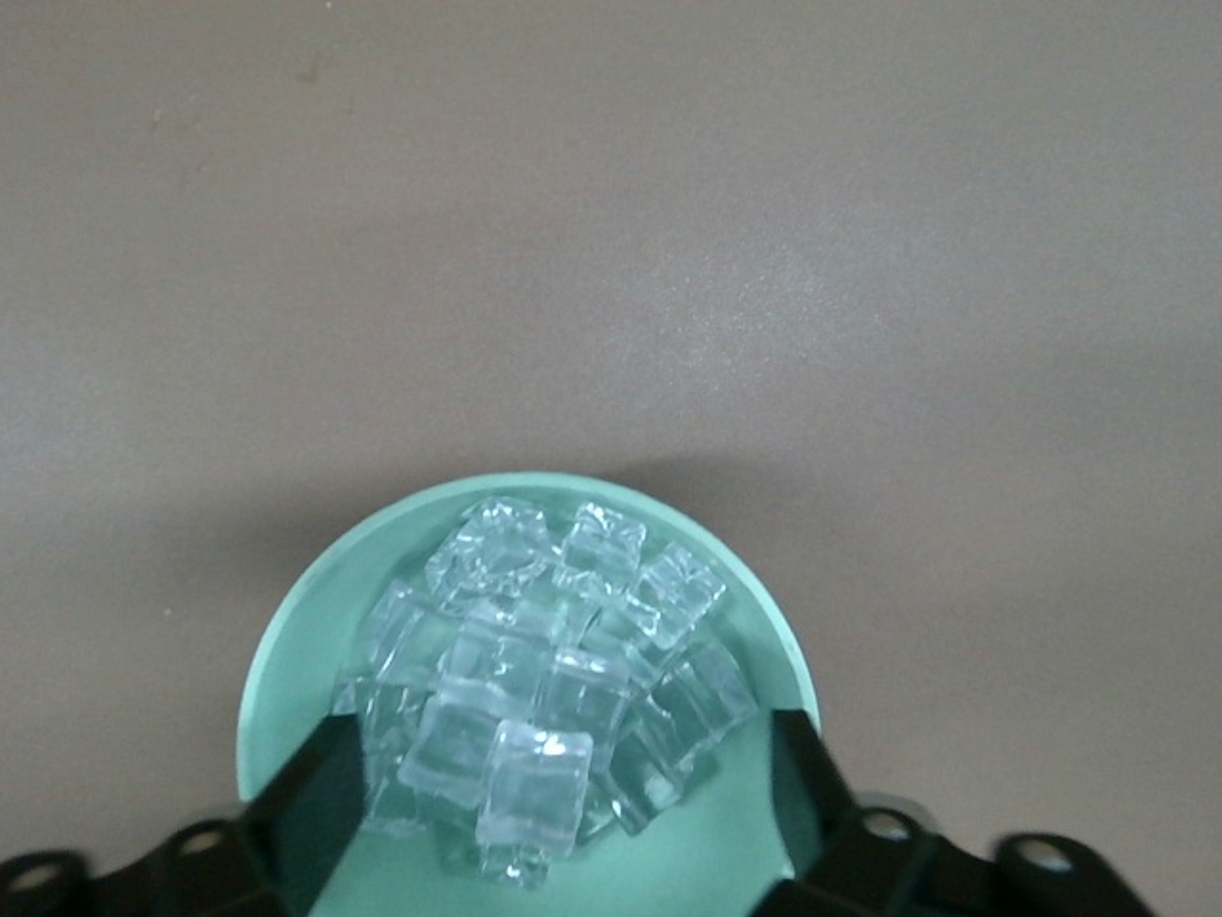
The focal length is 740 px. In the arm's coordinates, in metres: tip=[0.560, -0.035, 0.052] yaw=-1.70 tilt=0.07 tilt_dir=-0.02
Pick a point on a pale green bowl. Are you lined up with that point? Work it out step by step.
Pale green bowl: pixel (707, 860)
Spot straight below the gripper: (574, 680)
Error right in the image: about 0.033 m
Error up in the image: about -0.044 m
Image right, in the arm's axes = (cos(yaw), sin(yaw)) = (cos(-1.70), sin(-1.70)) = (-0.129, -0.992)
Image up, in the arm's axes = (-sin(yaw), cos(yaw)) = (0.992, -0.129)
Move = error right * image right + error up * image up = 0.033 * (-0.129, -0.992) + (-0.044) * (0.992, -0.129) = (-0.048, -0.027) m
Goal = tip + move = (0.560, -0.035) + (-0.048, -0.027) = (0.512, -0.062) m
Distance to move = sqrt((-0.048)^2 + (-0.027)^2) = 0.055 m
Lined up (within 0.02 m)? 0.055 >= 0.02, so no
